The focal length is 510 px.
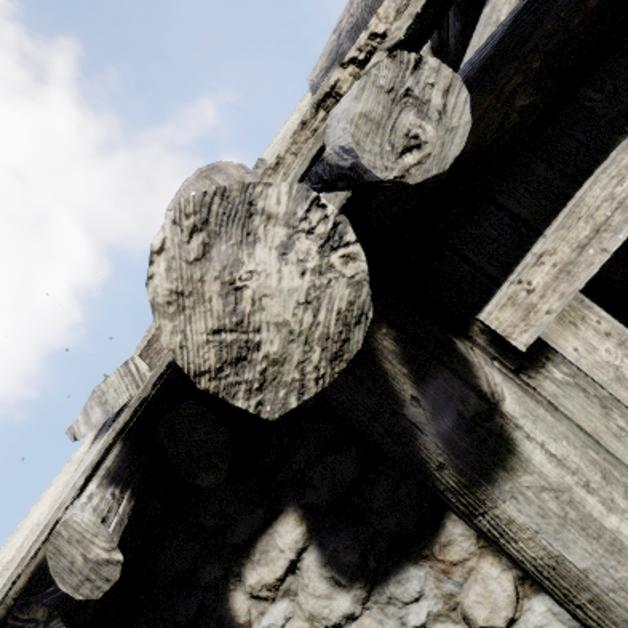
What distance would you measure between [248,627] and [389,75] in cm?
203

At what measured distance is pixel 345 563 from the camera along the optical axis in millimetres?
1899

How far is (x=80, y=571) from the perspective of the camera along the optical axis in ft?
4.85

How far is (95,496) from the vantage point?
62.8 inches

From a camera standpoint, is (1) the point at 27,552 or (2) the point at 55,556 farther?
(1) the point at 27,552

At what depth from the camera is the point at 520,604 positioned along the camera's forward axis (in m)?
1.68

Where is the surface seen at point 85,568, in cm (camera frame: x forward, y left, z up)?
(148, 67, -75)

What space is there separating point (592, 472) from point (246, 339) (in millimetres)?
1231

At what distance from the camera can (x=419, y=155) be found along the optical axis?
1.07m

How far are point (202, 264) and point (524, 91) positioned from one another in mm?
1439

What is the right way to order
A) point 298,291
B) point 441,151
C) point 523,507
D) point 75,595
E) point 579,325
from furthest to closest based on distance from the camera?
point 579,325, point 523,507, point 75,595, point 298,291, point 441,151

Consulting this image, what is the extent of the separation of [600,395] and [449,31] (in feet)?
27.7

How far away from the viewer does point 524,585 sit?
5.53ft

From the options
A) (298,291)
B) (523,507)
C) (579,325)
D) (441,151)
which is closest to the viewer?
(441,151)

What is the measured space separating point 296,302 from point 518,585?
1.33 metres

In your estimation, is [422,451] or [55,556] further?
[422,451]

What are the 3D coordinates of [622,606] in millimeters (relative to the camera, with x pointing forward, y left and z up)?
(1463, -985, -931)

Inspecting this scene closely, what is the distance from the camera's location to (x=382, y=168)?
108 centimetres

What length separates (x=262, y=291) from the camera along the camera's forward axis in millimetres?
1288

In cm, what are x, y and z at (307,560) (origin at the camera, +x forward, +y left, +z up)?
(195, 2, -99)

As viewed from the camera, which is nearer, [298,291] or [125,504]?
[298,291]

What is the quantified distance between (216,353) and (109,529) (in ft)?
2.13

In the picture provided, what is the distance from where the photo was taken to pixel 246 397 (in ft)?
4.34
